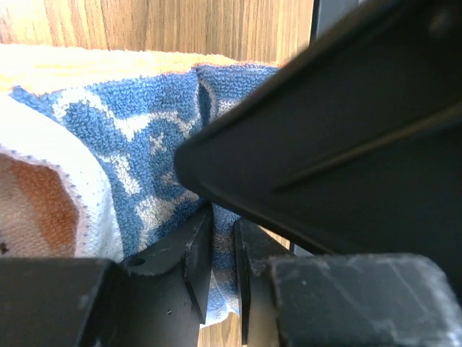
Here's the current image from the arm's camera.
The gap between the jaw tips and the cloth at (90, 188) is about 0.09 m.
